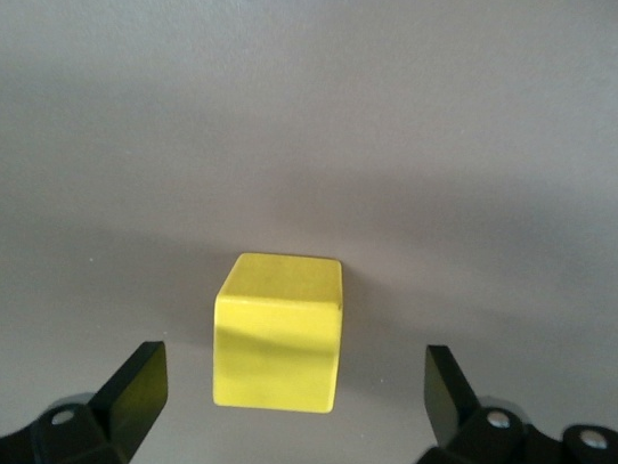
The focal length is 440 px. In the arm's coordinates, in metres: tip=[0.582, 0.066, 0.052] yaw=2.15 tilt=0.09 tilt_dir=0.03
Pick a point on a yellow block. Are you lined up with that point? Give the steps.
Yellow block: pixel (278, 348)
Where the gripper would land: (302, 343)
Offset right in the image ≈ -0.010 m
Offset up in the image ≈ -0.002 m
Image right, in the arm's axes = (cos(yaw), sin(yaw)) = (cos(2.15), sin(2.15)) = (-0.547, 0.837)
Image up, in the arm's axes = (-sin(yaw), cos(yaw)) = (-0.837, -0.547)
Move = offset right × image right + offset up × image up = -0.010 × (-0.547, 0.837) + (-0.002) × (-0.837, -0.547) = (0.007, -0.007) m
Target = tip + move = (0.582, 0.066) + (0.007, -0.007) = (0.589, 0.059) m
Distance to move = √(0.007² + (-0.007)²) = 0.010 m
Lined up (within 0.02 m)? 0.010 < 0.02, so yes
